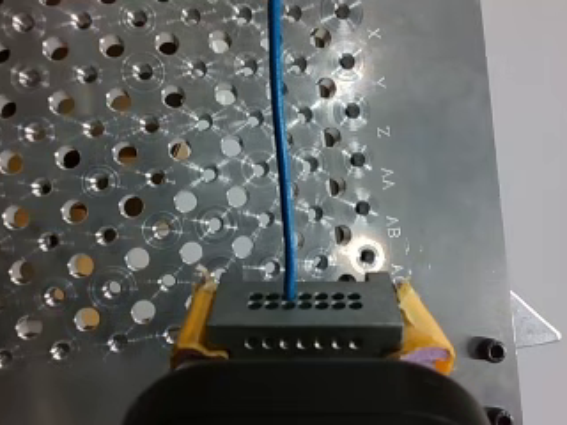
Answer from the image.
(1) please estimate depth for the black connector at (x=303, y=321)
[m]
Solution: The camera is separated from the black connector at (x=303, y=321) by 0.110 m.
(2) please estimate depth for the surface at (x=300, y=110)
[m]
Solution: The camera is separated from the surface at (x=300, y=110) by 0.217 m.
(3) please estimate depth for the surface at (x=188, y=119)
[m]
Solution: The camera is separated from the surface at (x=188, y=119) by 0.208 m.
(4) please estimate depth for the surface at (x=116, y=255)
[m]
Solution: The camera is separated from the surface at (x=116, y=255) by 0.202 m.
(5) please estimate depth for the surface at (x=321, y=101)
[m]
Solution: The camera is separated from the surface at (x=321, y=101) by 0.218 m.
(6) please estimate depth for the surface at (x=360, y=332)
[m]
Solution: The camera is separated from the surface at (x=360, y=332) by 0.109 m.
